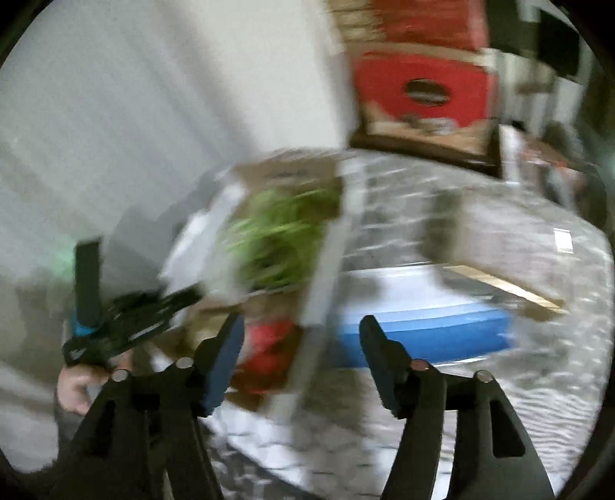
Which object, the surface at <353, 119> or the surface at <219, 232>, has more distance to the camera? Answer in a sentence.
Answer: Between the surface at <353, 119> and the surface at <219, 232>, the more distant from the lens is the surface at <353, 119>.
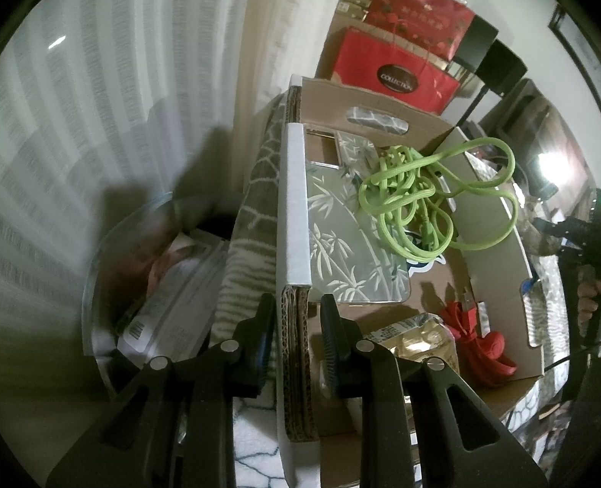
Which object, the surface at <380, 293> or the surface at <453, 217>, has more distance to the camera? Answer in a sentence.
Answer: Between the surface at <380, 293> and the surface at <453, 217>, the more distant from the lens is the surface at <453, 217>.
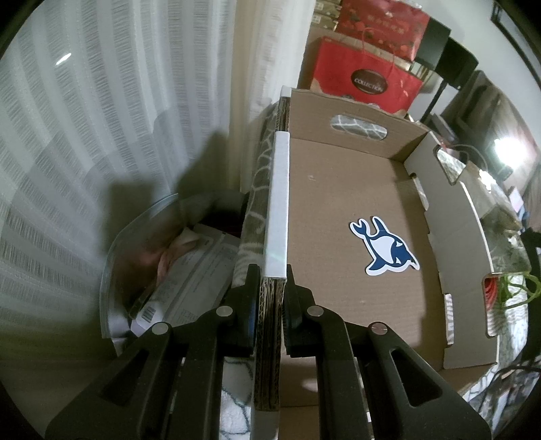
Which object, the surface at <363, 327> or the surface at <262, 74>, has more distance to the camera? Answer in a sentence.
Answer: Between the surface at <363, 327> and the surface at <262, 74>, the more distant from the lens is the surface at <262, 74>.
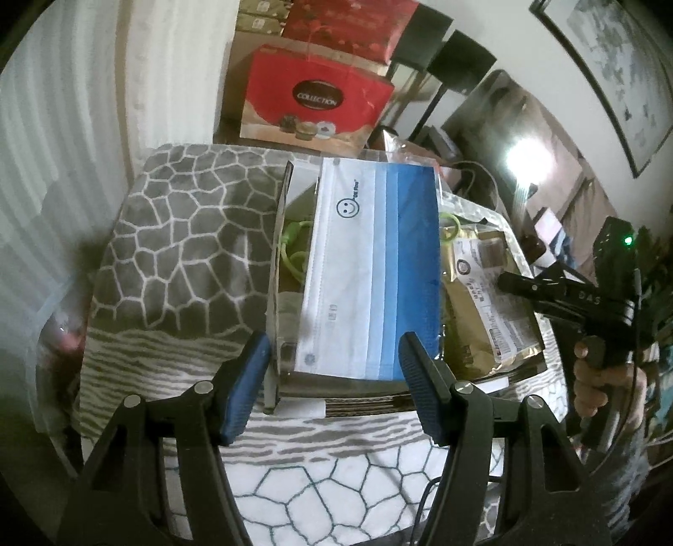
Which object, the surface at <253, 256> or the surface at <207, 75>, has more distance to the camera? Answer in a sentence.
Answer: Between the surface at <253, 256> and the surface at <207, 75>, the more distant from the lens is the surface at <207, 75>.
